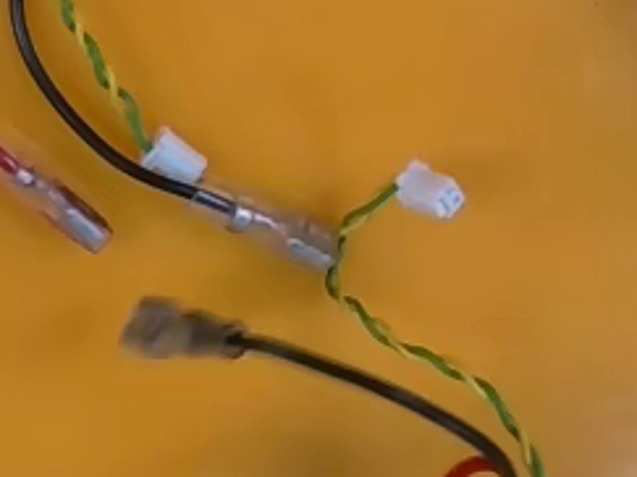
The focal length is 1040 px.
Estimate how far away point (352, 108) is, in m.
0.150
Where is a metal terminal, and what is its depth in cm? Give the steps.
Position in the image: (155, 328)
Opposite edges: (129, 319), (239, 353)
Size in the image = sqrt((239 - 129)^2 + (353 - 319)^2) = 115 px
Actual size ≈ 1.7 cm
Distance = focal length * actual size / size in the image = 1040 * 1.7 / 115 = 15.4 cm
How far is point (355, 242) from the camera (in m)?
0.154
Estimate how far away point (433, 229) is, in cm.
15.5
